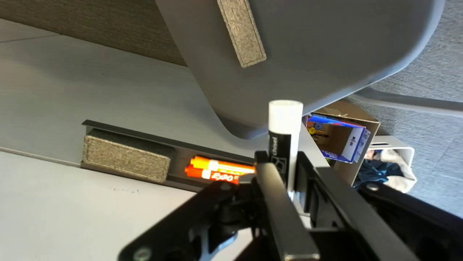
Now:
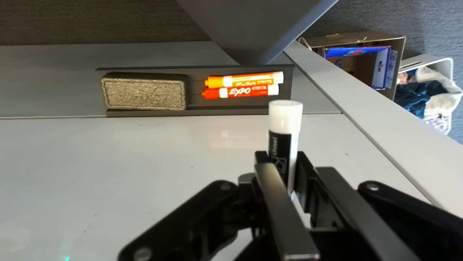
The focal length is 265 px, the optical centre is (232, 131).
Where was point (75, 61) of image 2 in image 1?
[61, 64]
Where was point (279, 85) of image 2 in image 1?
hidden
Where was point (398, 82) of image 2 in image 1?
[364, 157]
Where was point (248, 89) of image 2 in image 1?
[230, 177]
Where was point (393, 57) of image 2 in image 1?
[365, 136]
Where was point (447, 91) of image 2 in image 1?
[403, 175]
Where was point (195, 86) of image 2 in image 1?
[180, 162]
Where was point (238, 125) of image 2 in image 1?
hidden
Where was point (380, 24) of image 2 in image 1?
[361, 100]
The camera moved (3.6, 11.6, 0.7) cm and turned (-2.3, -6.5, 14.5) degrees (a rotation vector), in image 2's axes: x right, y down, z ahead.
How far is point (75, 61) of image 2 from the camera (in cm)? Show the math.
In image 1: (61, 64)
Lens distortion: small
Without the rotation = (61, 64) rotated by (2.3, 6.5, -14.5) degrees = (88, 96)
Parallax in y = 96 - 61 = 35 px
Pixels from centre = 96 - 131 = -35 px
Depth = (focal length * move down - pixels from centre * move ahead) / parallax = (265 * 11.6 - (-35) * 0.7) / 35 = (3074 - (-24.5)) / 35 = 3098.5 / 35 = 88.5 cm
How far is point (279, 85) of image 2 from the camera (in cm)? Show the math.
In image 1: hidden, so can't triangulate
Depth by eye ≈ 42.3 cm
